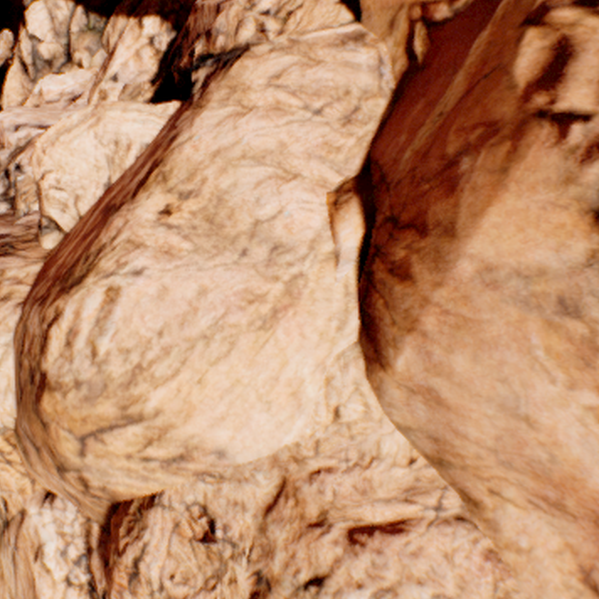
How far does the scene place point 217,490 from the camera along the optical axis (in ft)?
19.2

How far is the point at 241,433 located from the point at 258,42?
5817mm

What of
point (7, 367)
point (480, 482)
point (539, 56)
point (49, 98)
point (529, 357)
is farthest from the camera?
point (49, 98)

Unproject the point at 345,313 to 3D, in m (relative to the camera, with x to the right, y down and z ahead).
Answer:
(0.47, 0.13, 6.38)

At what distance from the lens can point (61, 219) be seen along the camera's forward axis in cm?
874

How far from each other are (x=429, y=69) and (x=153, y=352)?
4919 millimetres

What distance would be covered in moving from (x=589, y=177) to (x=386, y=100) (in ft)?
11.4

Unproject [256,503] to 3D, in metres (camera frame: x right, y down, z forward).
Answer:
(-0.49, 2.06, 5.76)

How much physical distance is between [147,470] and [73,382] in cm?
123

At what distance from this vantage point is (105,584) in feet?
22.4

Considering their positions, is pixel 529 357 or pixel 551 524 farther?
pixel 551 524

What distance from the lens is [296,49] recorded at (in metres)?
7.84

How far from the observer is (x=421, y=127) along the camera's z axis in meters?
6.34

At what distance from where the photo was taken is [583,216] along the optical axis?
4741 millimetres

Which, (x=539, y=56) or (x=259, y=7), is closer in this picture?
(x=539, y=56)

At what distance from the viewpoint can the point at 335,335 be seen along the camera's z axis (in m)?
6.33

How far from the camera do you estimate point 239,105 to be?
724cm

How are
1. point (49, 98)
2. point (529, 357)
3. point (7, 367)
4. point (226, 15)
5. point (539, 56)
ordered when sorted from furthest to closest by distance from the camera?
point (49, 98)
point (226, 15)
point (7, 367)
point (539, 56)
point (529, 357)

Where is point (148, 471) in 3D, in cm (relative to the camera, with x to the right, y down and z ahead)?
(-166, 184, 582)

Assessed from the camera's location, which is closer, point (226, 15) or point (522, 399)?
point (522, 399)

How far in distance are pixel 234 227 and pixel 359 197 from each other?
1.58 m

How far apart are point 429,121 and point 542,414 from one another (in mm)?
3208

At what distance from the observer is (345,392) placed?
6.16 metres
